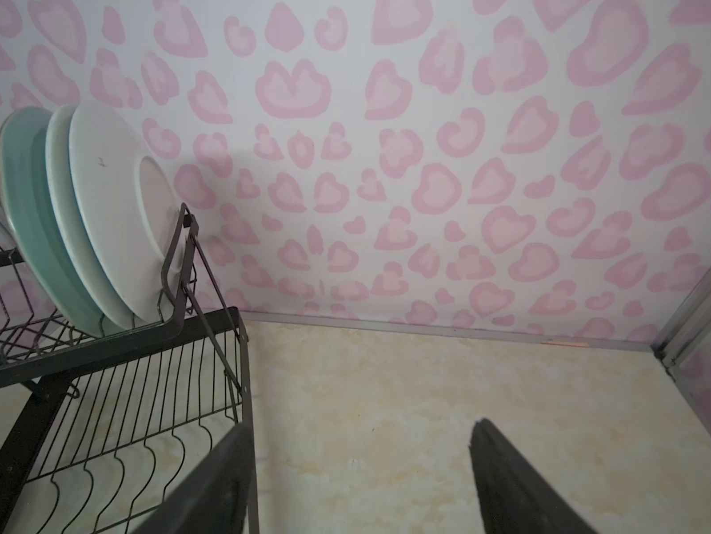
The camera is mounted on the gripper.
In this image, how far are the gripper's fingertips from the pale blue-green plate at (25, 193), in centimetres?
27.4cm

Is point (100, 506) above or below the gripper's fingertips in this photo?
below

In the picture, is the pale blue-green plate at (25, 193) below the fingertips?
no

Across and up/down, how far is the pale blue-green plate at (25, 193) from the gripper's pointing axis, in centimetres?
23.2cm to the left / 3.9cm up

